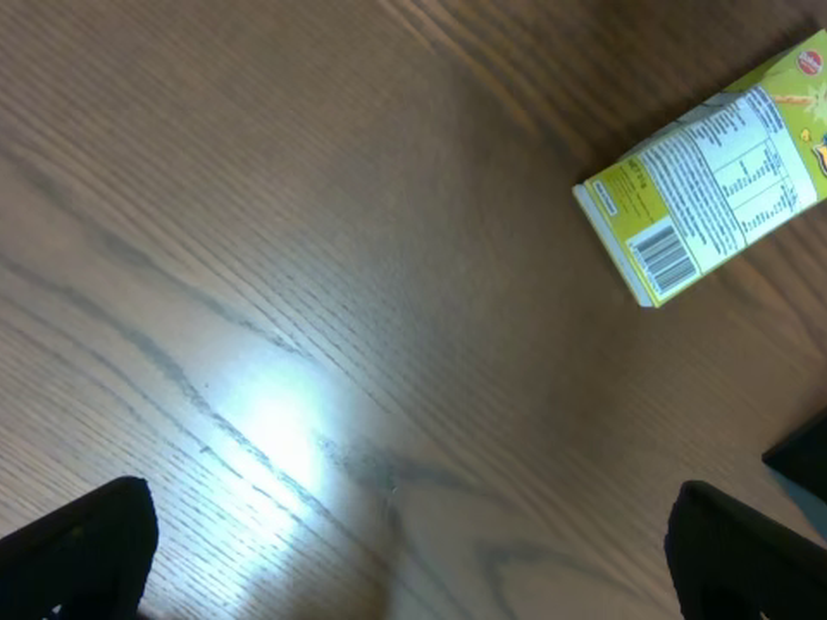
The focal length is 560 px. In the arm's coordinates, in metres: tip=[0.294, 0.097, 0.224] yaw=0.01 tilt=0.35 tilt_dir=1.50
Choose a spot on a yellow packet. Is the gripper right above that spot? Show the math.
Yellow packet: pixel (776, 143)
Spot straight below the gripper: (392, 323)
Gap right in the picture ≈ 0.197 m
Gap up in the picture ≈ 0.101 m
Picture right, in the arm's axes = (cos(yaw), sin(yaw)) = (cos(0.01), sin(0.01)) = (1.000, 0.010)
Picture up, in the arm's axes = (-sin(yaw), cos(yaw)) = (-0.010, 1.000)
Move = gap right · picture right + gap up · picture up = 0.197 · (1.000, 0.010) + 0.101 · (-0.010, 1.000) = (0.196, 0.103) m
Target = tip + move = (0.294, 0.097) + (0.196, 0.103) = (0.490, 0.200) m
Length of the move = √(0.196² + 0.103²) = 0.221 m
Lined up (within 0.02 m)? 0.221 ≥ 0.02, so no
